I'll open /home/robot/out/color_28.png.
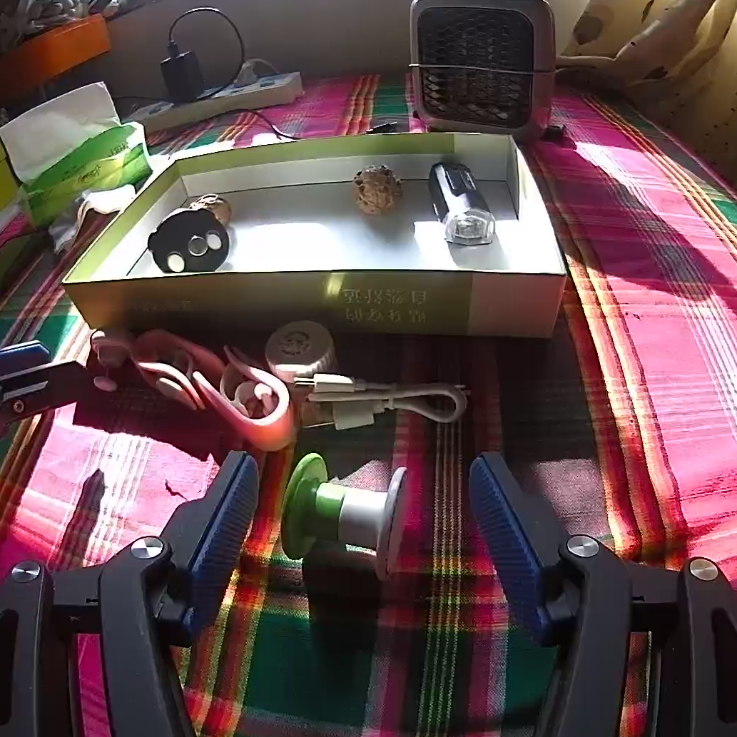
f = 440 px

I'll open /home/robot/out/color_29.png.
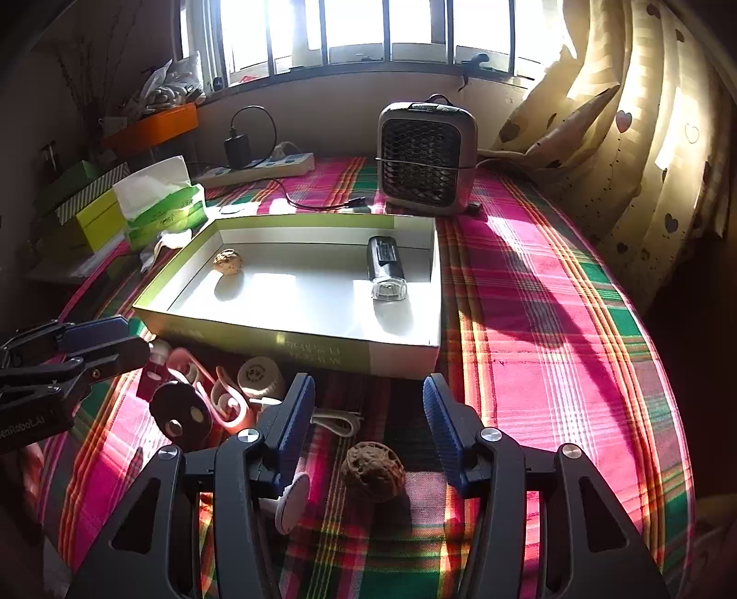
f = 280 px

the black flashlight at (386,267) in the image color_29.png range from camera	21.5 centimetres
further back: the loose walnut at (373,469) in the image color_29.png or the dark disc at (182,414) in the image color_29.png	The dark disc
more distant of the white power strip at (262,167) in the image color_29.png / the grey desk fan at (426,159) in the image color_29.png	The white power strip
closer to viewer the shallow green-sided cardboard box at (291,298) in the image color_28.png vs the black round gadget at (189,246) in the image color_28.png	The shallow green-sided cardboard box
